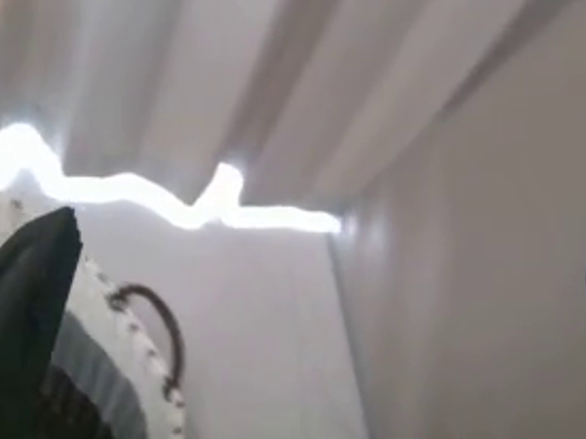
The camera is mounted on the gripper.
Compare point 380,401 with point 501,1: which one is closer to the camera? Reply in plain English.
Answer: Looking at point 380,401 and point 501,1, what sits nearer the lens is point 501,1.
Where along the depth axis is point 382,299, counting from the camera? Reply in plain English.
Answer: Point 382,299 sits 4.7 feet from the camera.
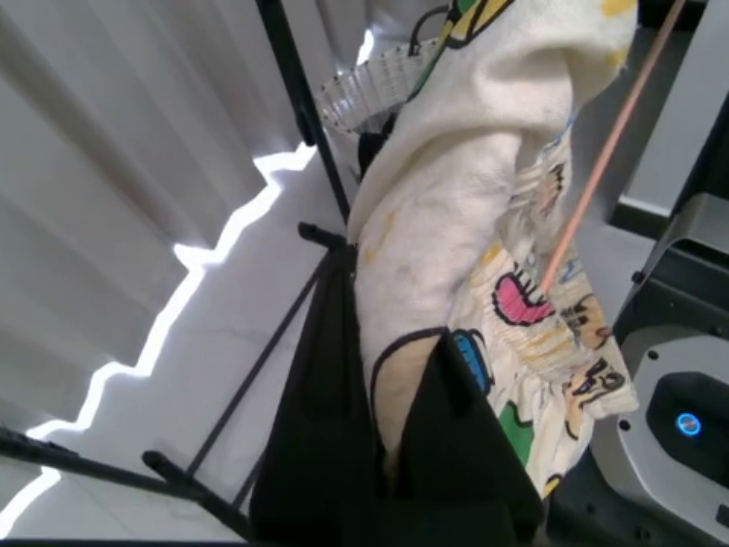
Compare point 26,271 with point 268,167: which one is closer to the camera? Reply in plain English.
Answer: Looking at point 26,271 and point 268,167, what sits nearer the lens is point 26,271.
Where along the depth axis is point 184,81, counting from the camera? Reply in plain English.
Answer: Point 184,81 sits 3.7 feet from the camera.
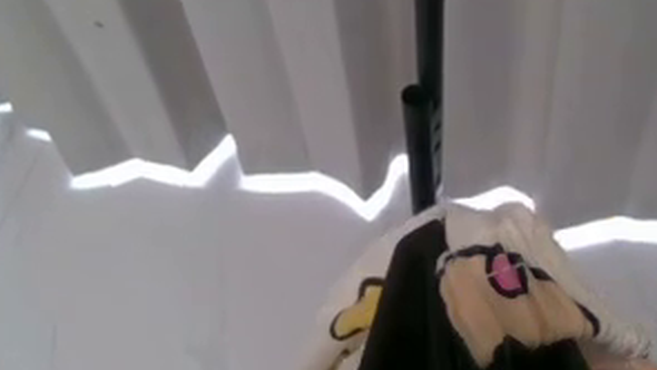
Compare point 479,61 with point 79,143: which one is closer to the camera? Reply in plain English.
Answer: Looking at point 479,61 and point 79,143, what sits nearer the lens is point 479,61.
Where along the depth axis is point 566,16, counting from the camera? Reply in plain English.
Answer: Point 566,16 sits 3.3 feet from the camera.
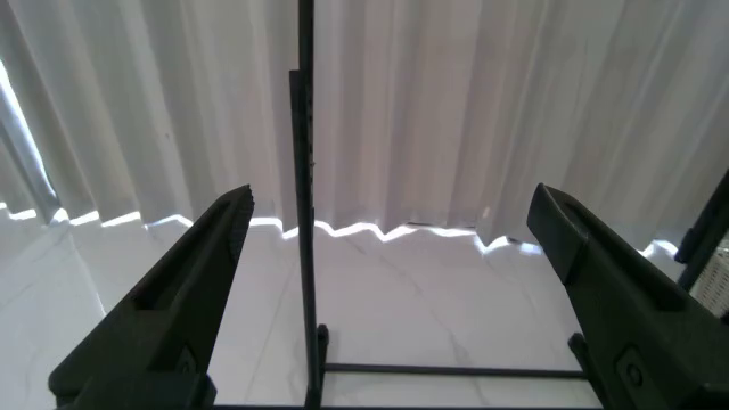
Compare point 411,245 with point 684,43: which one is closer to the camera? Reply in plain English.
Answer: Looking at point 411,245 and point 684,43, what sits nearer the lens is point 684,43.
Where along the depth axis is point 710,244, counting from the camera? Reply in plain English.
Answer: Point 710,244 sits 2.0 feet from the camera.
